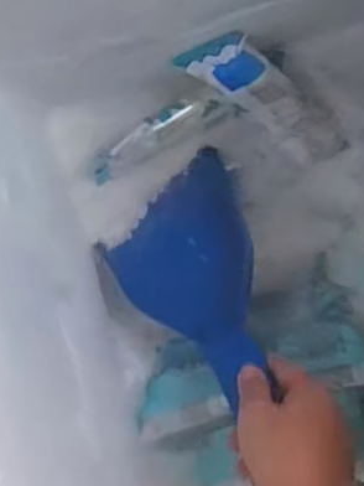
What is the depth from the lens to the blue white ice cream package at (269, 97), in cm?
57.8
